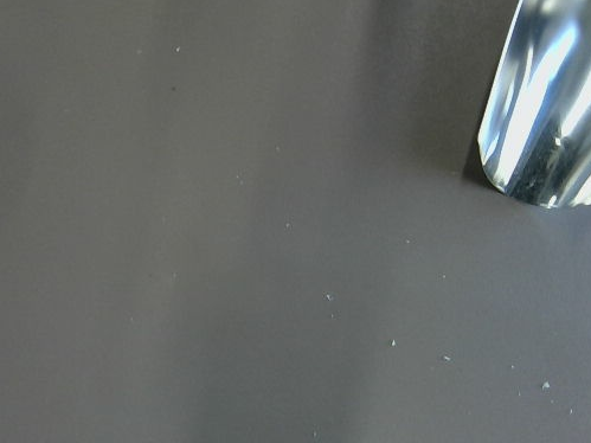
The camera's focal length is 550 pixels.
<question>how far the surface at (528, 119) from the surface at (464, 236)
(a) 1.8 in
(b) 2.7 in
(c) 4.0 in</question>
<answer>(b)</answer>
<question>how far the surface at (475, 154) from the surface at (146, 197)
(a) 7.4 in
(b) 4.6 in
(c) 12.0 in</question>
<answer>(a)</answer>
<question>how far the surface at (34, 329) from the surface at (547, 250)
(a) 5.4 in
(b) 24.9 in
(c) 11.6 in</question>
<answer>(c)</answer>
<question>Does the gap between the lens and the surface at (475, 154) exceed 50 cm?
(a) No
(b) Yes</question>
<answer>(a)</answer>
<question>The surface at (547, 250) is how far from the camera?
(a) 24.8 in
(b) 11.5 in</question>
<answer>(b)</answer>
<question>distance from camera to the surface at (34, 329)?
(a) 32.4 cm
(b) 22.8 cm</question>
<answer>(a)</answer>
